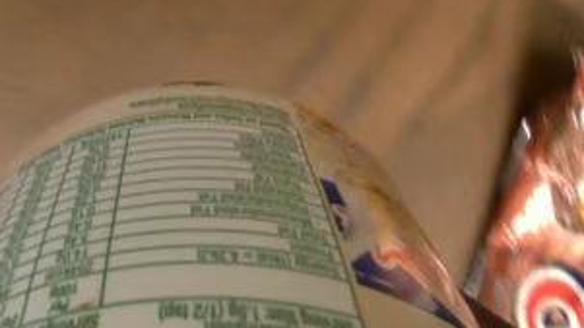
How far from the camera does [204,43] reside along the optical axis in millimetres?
187

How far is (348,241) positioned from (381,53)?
145 mm

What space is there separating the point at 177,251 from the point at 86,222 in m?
0.012

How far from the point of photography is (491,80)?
225 millimetres

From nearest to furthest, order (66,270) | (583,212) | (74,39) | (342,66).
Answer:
(66,270), (74,39), (342,66), (583,212)

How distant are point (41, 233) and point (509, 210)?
19.7 cm

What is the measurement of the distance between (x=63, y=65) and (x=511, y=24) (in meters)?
0.146

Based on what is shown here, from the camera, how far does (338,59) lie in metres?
0.203

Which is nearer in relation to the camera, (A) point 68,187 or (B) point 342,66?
(A) point 68,187

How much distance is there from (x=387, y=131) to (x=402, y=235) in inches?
5.51

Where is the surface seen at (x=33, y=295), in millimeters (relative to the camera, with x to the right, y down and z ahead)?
(-25, 13, 60)

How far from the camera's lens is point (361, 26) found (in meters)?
0.202

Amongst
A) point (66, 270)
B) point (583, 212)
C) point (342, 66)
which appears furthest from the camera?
point (583, 212)

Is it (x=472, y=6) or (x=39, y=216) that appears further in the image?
(x=472, y=6)

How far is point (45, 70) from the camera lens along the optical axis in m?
0.174

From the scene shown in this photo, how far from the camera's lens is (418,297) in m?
0.071

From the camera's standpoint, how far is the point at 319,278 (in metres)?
0.064

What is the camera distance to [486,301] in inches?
9.58

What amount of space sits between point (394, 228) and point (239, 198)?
0.021 meters

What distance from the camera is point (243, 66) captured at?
194mm

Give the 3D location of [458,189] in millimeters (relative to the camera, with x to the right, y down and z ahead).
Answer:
(57, 8, 235)

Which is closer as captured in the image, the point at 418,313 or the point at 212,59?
the point at 418,313

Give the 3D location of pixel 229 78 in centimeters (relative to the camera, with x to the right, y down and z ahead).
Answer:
(-1.9, -2.6, 19.3)
